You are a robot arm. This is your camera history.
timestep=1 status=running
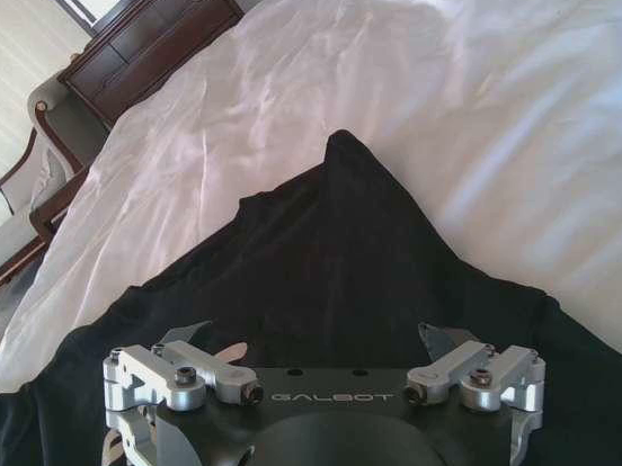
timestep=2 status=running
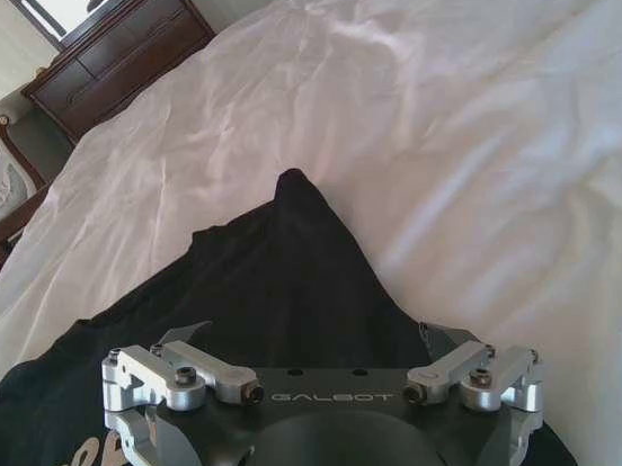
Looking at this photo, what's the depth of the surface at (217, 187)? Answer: Close to 52.8 centimetres.
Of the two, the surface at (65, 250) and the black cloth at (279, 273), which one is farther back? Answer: Probably the surface at (65, 250).
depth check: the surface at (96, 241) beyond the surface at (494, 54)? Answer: Yes.
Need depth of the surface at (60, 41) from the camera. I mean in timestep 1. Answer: It's roughly 276.0 centimetres from the lens.
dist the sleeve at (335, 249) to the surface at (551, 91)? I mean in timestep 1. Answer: roughly 19.4 centimetres
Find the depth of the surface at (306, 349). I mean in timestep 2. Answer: About 28.6 centimetres.
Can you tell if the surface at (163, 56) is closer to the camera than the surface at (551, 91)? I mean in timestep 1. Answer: No.
